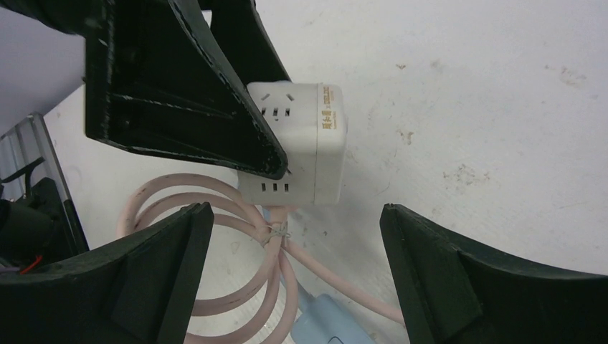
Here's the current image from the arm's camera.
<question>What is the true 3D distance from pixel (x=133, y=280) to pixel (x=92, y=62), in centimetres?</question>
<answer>8.2</answer>
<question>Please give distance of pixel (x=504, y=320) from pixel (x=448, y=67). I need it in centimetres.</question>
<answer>33.4</answer>
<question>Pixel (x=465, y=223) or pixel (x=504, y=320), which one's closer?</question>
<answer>pixel (x=504, y=320)</answer>
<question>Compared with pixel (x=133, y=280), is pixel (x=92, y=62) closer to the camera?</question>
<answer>no</answer>
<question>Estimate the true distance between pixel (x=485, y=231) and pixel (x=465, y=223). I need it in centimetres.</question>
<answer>1.5</answer>
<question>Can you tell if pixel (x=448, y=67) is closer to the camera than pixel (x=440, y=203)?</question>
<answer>no</answer>
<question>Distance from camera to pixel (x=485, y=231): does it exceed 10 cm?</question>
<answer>yes</answer>
